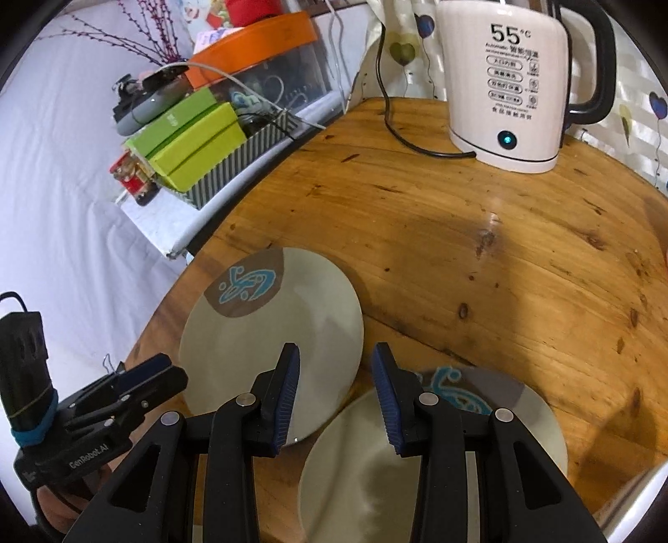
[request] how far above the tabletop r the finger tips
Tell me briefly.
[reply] I'd estimate 1.3 inches.
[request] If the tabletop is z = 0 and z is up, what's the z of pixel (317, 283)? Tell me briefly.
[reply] It's 0.6 inches up.
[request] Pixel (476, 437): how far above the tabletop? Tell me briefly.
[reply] It's 2.9 inches up.
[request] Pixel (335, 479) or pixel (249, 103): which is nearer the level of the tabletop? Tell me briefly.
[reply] Pixel (335, 479) is lower.
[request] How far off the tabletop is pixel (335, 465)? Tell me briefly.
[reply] Its height is 0.6 inches.
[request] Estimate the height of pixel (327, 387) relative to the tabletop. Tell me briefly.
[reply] Its height is 0.6 inches.
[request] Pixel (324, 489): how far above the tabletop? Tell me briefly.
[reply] It's 0.6 inches up.
